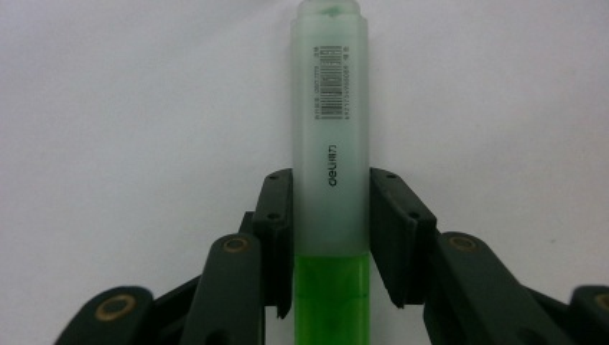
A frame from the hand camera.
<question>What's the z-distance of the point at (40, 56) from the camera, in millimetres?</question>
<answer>Maybe 116 millimetres.</answer>
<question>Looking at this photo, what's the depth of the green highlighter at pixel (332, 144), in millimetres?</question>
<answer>About 84 millimetres from the camera.</answer>
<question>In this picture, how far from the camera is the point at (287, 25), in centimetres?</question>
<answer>11.5 centimetres from the camera.</answer>
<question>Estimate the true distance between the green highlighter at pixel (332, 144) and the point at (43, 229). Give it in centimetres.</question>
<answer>Around 11.2 centimetres.</answer>
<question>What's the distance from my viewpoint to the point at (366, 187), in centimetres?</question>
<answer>Looks like 8.7 centimetres.</answer>
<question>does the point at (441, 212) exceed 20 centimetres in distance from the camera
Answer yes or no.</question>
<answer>No</answer>
